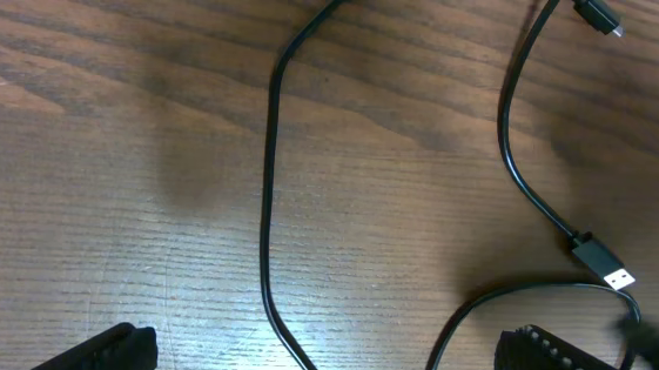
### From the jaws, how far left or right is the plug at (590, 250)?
5.9 in right

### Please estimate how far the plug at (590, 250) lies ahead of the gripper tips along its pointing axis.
about 4.4 in

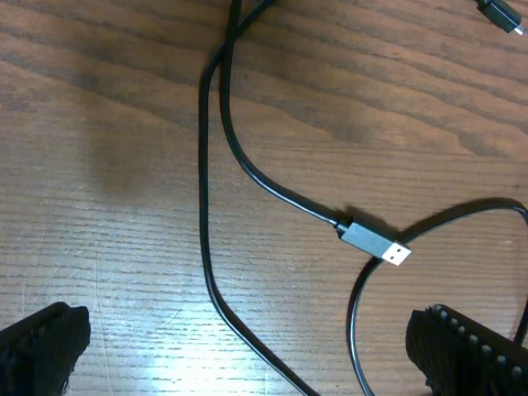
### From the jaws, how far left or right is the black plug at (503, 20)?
5.6 in right

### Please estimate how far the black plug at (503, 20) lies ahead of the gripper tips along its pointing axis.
about 5.9 in

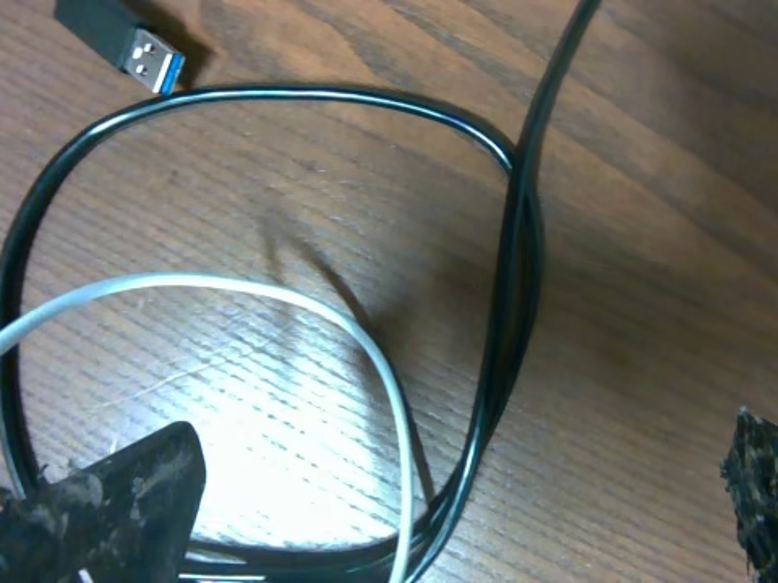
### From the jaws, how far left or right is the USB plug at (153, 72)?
3.1 in left

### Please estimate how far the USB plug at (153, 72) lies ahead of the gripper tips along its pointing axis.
about 2.9 in

